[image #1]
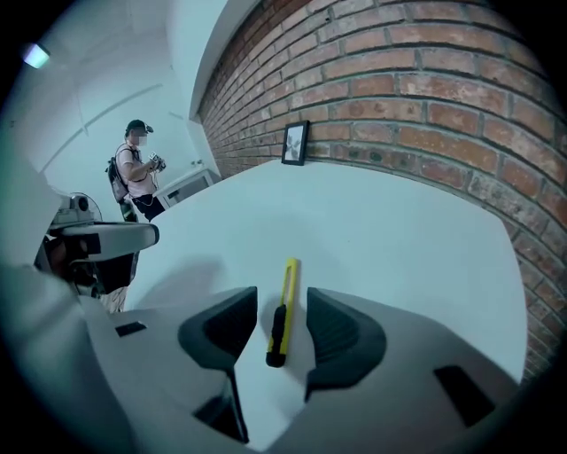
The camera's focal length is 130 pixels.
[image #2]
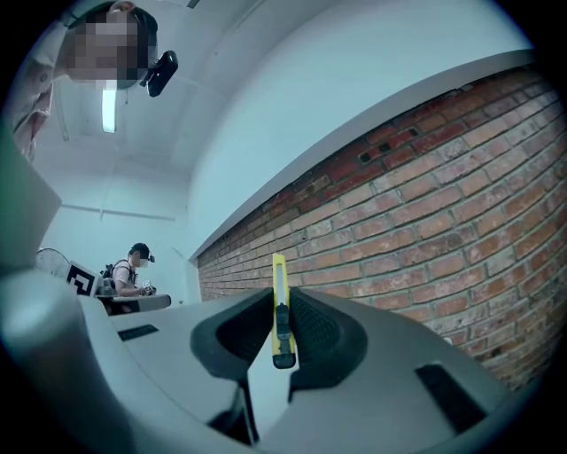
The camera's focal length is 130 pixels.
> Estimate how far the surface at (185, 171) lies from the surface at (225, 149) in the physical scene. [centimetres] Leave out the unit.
200.7
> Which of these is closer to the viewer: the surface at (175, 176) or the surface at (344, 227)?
surface at (344, 227)
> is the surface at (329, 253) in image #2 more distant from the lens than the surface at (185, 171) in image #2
No
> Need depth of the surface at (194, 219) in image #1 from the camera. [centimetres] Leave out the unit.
29.2
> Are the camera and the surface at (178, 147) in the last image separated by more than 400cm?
No
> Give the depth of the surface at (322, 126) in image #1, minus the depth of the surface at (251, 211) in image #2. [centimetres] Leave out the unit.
-40.1
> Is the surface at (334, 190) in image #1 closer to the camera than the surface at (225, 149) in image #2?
Yes
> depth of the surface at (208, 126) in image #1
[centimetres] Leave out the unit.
118.4
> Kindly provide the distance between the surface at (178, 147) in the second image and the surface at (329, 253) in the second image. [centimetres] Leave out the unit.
263.6
